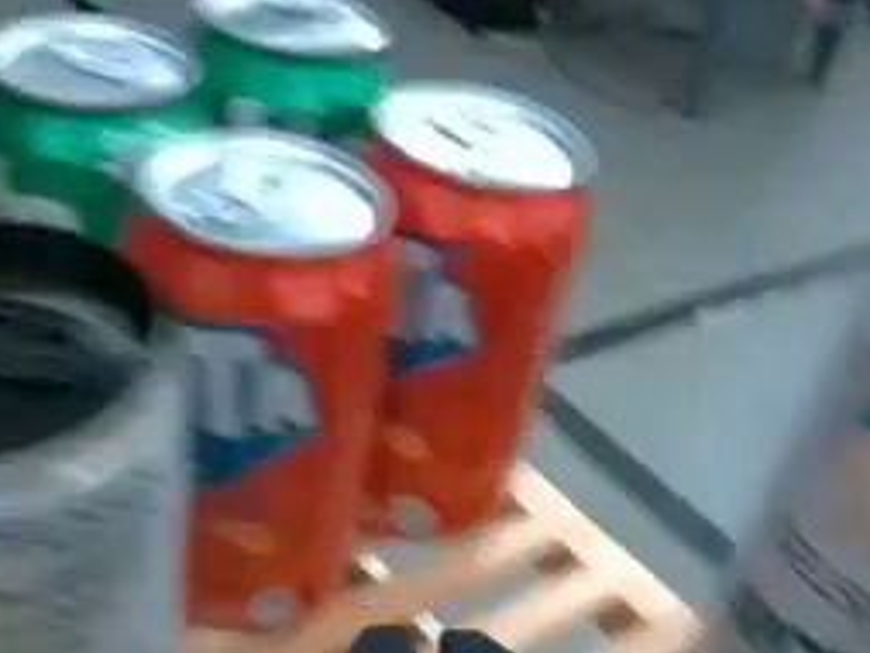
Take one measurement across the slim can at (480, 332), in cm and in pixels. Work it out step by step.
Real span ~ 12.4 cm
Edge pixels: (479, 524), (483, 88)
Span in pixels = sqrt((483 - 479)**2 + (524 - 88)**2) = 436 px
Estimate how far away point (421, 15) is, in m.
3.43
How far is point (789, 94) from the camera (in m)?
3.28
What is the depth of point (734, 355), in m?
2.26
